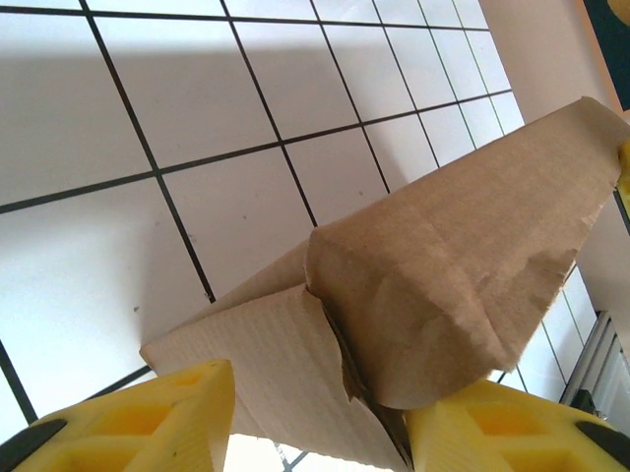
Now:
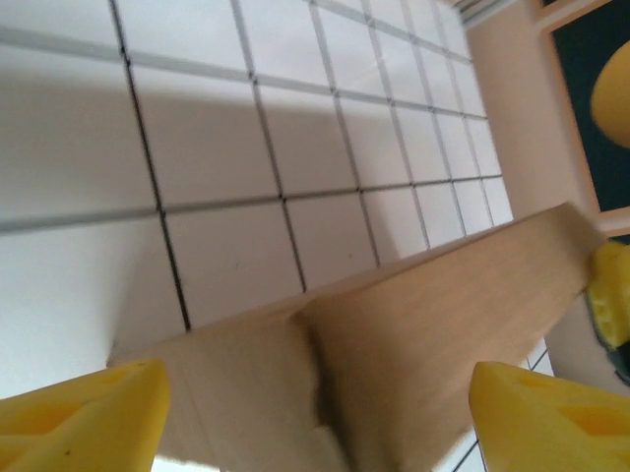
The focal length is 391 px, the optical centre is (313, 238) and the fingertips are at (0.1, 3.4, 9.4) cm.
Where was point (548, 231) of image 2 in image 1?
[567, 126]
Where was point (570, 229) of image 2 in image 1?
[592, 119]
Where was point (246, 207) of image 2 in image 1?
[245, 157]
